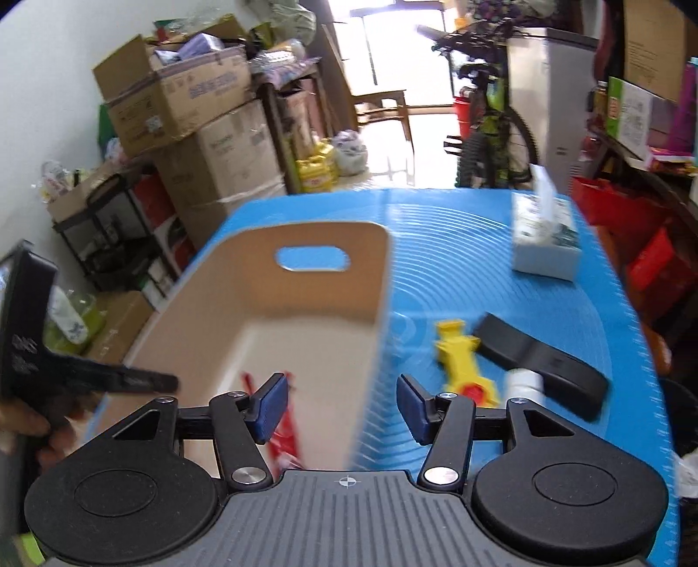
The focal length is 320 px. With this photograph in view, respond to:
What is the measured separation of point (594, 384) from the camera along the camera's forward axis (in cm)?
23.4

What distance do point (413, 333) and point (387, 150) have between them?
1993 mm

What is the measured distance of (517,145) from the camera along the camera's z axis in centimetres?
126.5

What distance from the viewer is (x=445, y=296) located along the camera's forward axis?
378 mm

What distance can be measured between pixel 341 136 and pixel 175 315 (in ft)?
5.916

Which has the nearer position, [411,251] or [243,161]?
[411,251]

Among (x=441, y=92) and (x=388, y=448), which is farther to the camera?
(x=441, y=92)

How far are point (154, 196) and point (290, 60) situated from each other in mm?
848

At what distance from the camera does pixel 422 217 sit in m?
0.508

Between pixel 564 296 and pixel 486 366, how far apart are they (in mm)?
152

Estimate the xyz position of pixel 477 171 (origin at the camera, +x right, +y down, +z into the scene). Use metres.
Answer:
(0.281, -0.296, 0.630)

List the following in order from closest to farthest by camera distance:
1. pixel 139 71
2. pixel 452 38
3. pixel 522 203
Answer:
pixel 522 203 → pixel 139 71 → pixel 452 38

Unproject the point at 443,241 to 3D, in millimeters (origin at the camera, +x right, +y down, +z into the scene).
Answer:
(138, -95, 454)

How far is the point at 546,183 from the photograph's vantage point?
0.343 m

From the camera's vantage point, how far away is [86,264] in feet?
3.139

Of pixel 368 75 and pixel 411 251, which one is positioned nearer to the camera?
pixel 411 251

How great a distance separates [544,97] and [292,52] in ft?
3.965

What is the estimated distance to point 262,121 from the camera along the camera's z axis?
3.573 feet

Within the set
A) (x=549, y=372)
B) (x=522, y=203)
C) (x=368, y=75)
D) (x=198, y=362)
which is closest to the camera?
(x=549, y=372)

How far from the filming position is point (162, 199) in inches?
39.92

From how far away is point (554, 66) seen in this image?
0.833 meters

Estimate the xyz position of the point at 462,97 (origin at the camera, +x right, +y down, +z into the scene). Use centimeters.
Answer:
(74.9, -137.5, 172.9)

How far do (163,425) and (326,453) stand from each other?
224 millimetres
